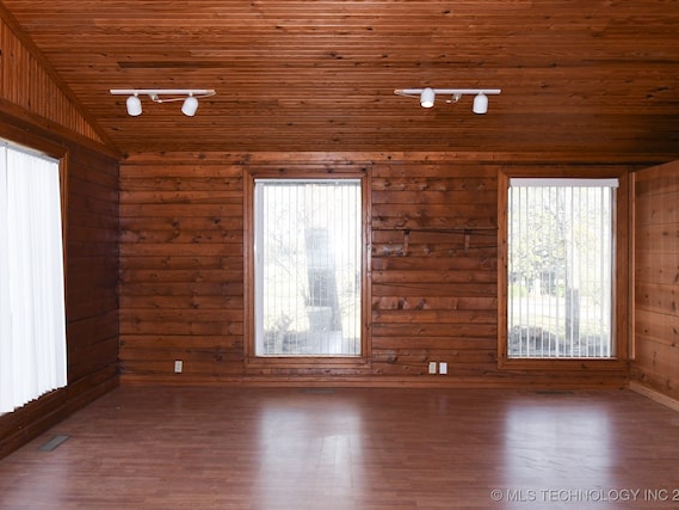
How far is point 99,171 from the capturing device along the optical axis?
534cm

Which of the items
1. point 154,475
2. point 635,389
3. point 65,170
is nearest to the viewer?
point 154,475

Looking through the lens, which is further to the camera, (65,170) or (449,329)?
(449,329)

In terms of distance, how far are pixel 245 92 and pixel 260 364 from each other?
268cm

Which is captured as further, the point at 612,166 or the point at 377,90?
the point at 612,166

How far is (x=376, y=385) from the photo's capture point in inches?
229

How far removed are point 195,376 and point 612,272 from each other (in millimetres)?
4357

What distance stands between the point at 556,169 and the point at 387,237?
1.82 meters

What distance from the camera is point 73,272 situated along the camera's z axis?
479 cm

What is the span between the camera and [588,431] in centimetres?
441

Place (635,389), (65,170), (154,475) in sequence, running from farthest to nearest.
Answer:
(635,389) → (65,170) → (154,475)

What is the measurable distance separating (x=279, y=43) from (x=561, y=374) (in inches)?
164

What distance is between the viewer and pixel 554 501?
3182 millimetres

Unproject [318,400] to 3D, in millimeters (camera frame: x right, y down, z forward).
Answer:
(-198, 1332, 5262)

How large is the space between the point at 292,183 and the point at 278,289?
3.61 ft

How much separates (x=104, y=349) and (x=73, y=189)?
1.60 metres

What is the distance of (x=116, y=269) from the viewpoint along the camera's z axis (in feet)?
19.0

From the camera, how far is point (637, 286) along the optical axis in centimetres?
575

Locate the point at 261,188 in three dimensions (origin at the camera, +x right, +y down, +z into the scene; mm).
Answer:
(-800, -688, 5908)

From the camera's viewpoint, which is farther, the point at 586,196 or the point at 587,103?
the point at 586,196

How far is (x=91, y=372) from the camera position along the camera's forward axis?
5.16m

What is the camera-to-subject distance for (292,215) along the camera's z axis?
19.3ft

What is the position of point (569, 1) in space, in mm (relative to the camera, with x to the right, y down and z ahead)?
(1495, -1644, 3777)
